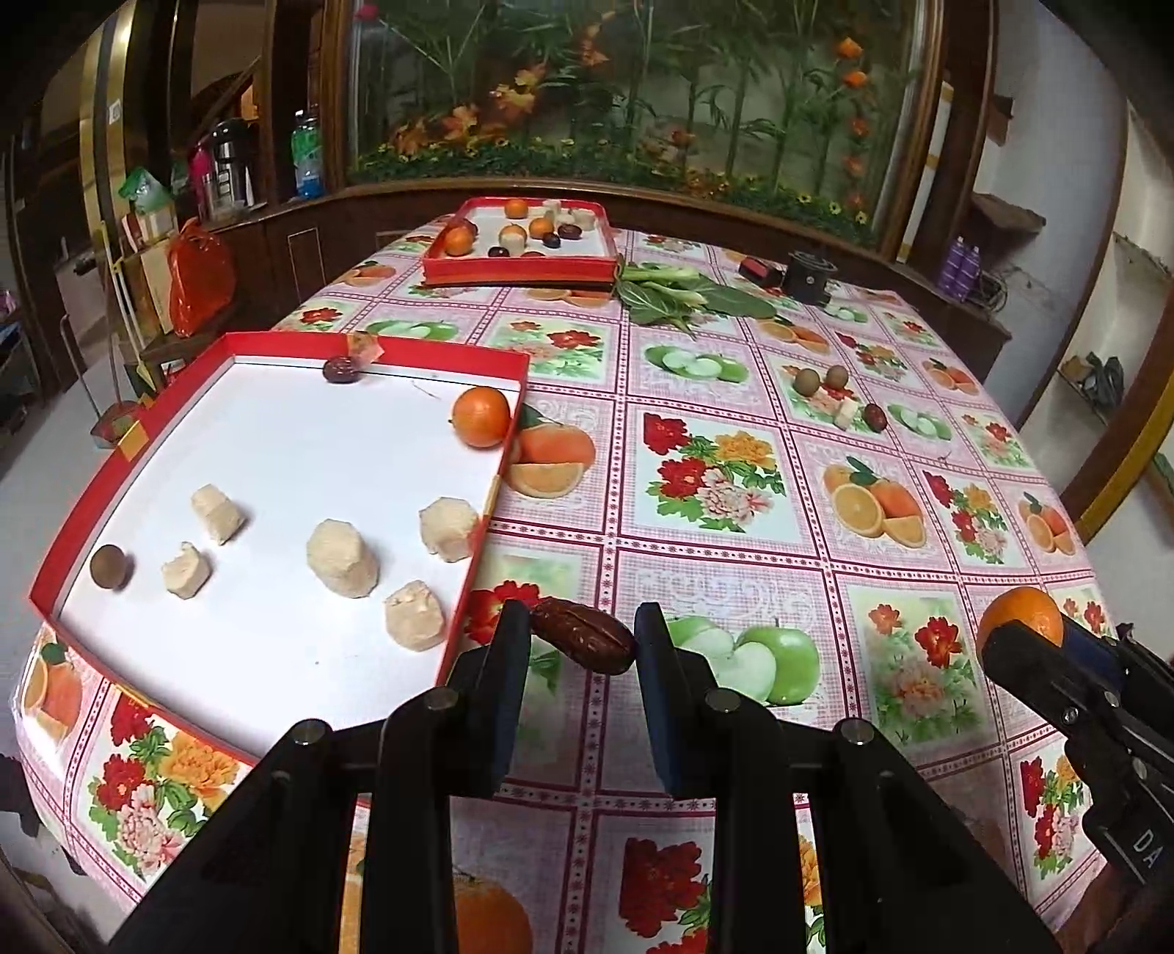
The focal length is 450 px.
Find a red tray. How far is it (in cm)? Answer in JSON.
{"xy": [585, 260], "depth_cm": 40.4}
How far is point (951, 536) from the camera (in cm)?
25.0
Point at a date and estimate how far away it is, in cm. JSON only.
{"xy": [585, 634], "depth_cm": 11.1}
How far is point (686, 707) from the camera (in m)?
0.079
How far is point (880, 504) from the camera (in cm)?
26.3
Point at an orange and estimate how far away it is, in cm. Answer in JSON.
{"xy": [478, 419], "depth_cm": 23.4}
